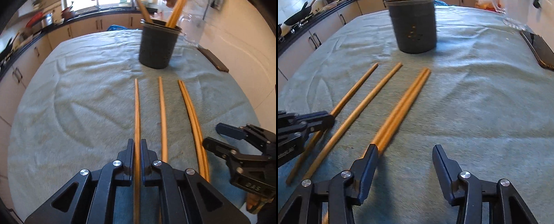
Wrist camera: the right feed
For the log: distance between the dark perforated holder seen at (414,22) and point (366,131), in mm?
167 millimeters.
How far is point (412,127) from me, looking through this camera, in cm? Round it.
15 centimeters.
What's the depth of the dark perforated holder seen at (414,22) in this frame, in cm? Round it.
18 centimeters.
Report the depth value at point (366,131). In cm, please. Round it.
15 centimeters.
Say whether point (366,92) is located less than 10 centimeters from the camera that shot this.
Nope.
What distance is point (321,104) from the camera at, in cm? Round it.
19 centimeters.
